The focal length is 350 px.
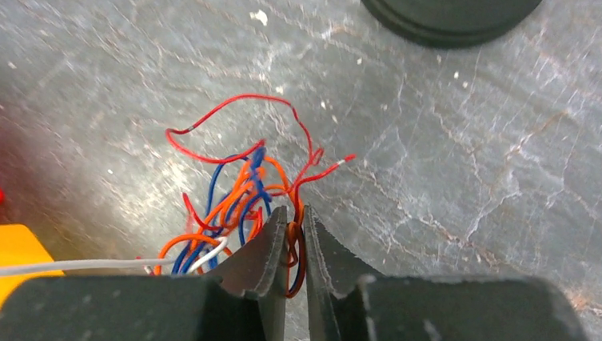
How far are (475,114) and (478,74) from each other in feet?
0.07

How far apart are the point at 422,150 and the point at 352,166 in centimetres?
4.0

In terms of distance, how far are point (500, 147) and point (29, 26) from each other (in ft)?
0.95

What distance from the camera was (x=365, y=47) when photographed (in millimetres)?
201

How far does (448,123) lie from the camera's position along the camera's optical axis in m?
0.19

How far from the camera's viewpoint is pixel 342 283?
0.230 feet

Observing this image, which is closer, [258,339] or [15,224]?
[258,339]

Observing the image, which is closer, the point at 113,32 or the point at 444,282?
the point at 444,282

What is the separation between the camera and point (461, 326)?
31mm

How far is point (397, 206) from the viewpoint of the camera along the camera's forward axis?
191 millimetres

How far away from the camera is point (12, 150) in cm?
20.4

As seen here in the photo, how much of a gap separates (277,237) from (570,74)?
0.644 feet

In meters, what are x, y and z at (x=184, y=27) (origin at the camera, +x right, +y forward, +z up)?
(-0.070, 0.207, 0.086)

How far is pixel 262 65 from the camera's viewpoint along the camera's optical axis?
0.664 ft

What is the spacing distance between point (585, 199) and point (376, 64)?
0.14 meters

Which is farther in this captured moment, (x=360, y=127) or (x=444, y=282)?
(x=360, y=127)

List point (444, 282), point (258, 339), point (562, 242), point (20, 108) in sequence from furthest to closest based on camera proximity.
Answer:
1. point (20, 108)
2. point (562, 242)
3. point (258, 339)
4. point (444, 282)

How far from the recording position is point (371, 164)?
0.19m

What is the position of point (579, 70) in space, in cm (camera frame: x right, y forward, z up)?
(15.7, 19.4, 5.7)

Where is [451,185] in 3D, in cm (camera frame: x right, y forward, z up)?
(8.3, 19.1, -0.8)

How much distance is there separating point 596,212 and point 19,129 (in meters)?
0.33

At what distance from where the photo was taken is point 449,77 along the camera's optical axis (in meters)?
0.20

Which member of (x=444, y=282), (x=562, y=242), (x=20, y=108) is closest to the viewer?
(x=444, y=282)
